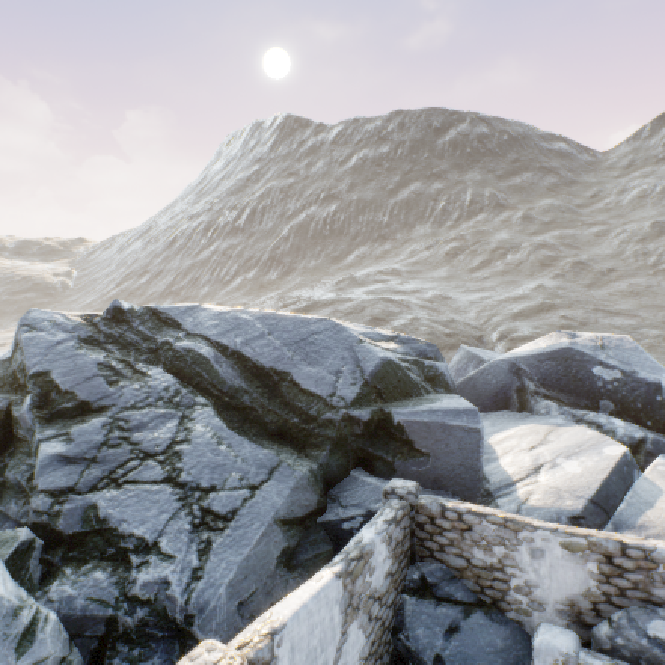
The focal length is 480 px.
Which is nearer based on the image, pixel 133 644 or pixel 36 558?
pixel 133 644

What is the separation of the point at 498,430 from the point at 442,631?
8.00 metres

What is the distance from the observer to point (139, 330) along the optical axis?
15.3m

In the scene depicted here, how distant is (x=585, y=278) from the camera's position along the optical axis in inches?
1965

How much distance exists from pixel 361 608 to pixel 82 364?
992 centimetres

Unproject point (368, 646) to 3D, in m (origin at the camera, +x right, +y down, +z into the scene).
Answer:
(0.65, 5.79, 8.90)

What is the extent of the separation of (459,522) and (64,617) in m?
7.91

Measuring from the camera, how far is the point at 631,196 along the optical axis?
232 feet

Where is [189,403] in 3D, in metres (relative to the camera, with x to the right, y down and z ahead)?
(-3.85, 1.90, 12.69)

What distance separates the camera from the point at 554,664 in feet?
28.7

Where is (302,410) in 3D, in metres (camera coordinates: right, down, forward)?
(-0.87, 2.19, 13.38)

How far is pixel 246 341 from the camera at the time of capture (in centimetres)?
1478

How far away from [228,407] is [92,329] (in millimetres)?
5553

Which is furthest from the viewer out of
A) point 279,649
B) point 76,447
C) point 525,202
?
point 525,202

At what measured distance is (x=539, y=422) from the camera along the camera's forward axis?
630 inches

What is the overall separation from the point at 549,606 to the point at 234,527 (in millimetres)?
6356

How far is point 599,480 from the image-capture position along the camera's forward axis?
1200 cm

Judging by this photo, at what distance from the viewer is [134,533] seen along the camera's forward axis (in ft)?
31.4

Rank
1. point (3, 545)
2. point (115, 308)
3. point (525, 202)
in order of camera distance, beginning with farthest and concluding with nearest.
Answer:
point (525, 202) → point (115, 308) → point (3, 545)

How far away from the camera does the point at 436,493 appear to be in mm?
12586

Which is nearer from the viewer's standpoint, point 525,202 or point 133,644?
point 133,644

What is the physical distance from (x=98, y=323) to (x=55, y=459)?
5728 mm

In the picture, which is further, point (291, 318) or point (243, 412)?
point (291, 318)
